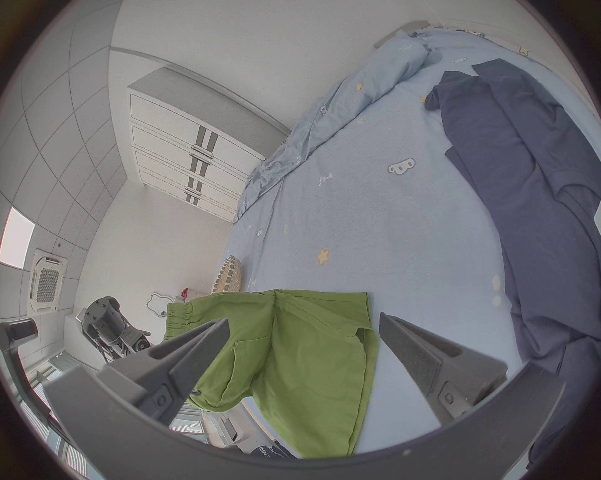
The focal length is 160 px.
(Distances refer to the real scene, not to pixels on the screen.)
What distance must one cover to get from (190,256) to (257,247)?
9.824 ft

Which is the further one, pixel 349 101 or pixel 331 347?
pixel 349 101

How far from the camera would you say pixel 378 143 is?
0.321 meters

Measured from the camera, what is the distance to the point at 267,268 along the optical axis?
1.707 ft

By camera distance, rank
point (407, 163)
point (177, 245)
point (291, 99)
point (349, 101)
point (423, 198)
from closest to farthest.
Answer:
1. point (423, 198)
2. point (407, 163)
3. point (349, 101)
4. point (291, 99)
5. point (177, 245)

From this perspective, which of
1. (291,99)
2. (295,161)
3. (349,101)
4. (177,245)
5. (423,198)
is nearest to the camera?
(423,198)

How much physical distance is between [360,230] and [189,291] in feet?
11.583

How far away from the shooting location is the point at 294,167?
0.687 meters

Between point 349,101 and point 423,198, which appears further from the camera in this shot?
point 349,101

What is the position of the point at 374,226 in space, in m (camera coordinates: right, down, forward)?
(0.128, -0.025, 0.262)

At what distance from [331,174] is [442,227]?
1.075 ft

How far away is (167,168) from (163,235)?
173.9 cm

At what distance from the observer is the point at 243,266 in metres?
0.732

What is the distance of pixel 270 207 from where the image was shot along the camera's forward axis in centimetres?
74.2

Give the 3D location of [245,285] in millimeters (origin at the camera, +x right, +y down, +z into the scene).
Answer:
(-216, 176, 614)

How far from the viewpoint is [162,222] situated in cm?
262.6

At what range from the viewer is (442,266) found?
15.6 centimetres

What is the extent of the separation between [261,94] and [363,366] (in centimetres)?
190.0

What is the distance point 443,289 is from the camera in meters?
0.146

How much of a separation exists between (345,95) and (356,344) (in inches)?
27.94

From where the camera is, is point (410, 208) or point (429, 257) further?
point (410, 208)

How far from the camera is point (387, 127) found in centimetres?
31.5

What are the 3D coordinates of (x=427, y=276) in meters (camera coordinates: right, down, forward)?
(0.159, 0.044, 0.167)
